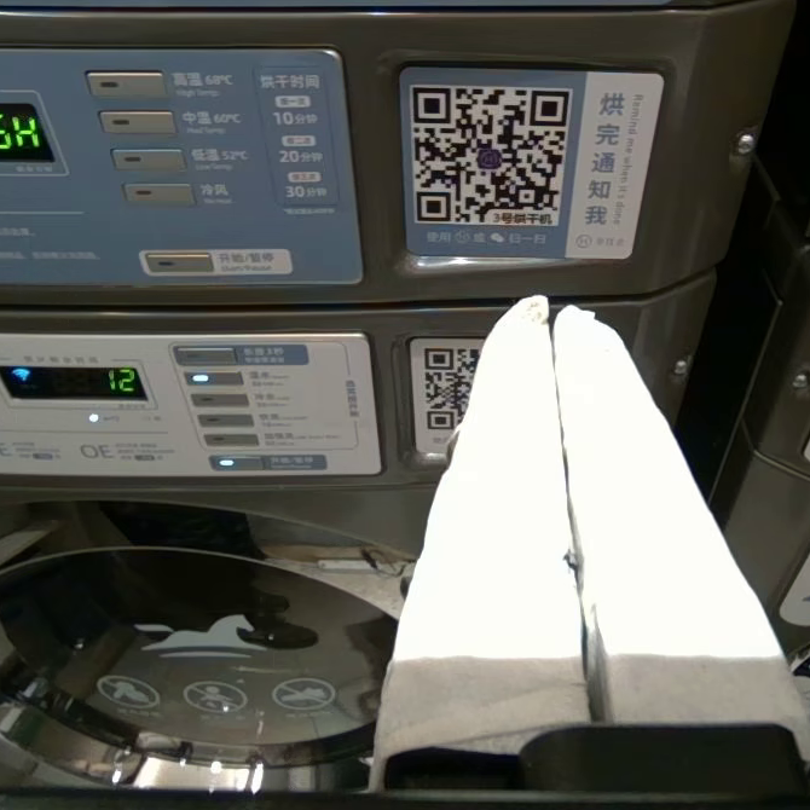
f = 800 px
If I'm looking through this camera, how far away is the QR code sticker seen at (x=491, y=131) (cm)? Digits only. 30.8
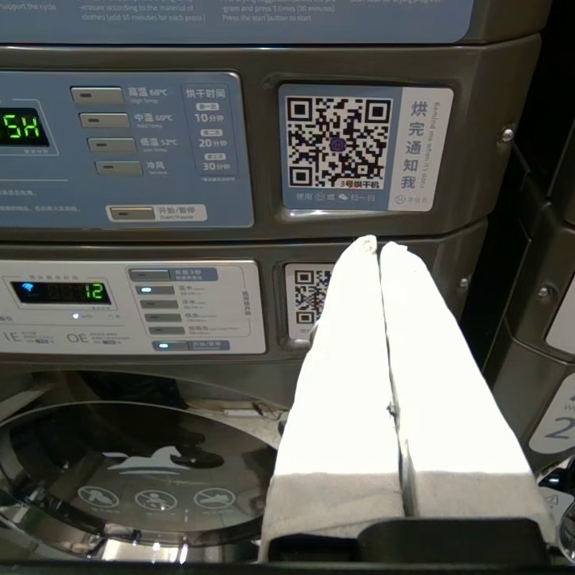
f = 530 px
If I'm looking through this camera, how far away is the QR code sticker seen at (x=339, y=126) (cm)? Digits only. 30.7
